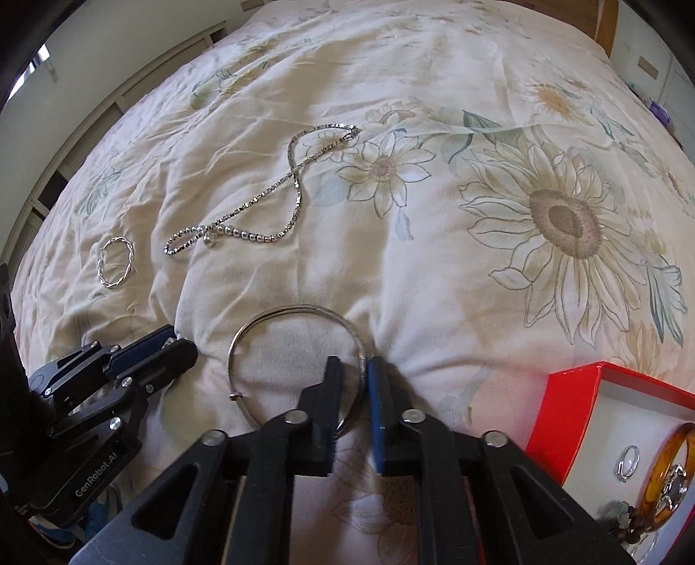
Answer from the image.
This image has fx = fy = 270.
- What's the spatial distance between the point at (156, 202) and the red jewelry box @ (560, 417) (m)?
- 0.265 metres
- Report the depth value at the red jewelry box @ (560, 417). I need it in m.
- 0.068 metres
- depth from camera for the point at (468, 303)
I need it in m.
- 0.099 metres
- Give me the direct distance from the point at (249, 258) to the point at (468, 303). I need it in m.
- 0.110 metres
- What's the depth to the point at (156, 202) (m)?
- 0.152 metres
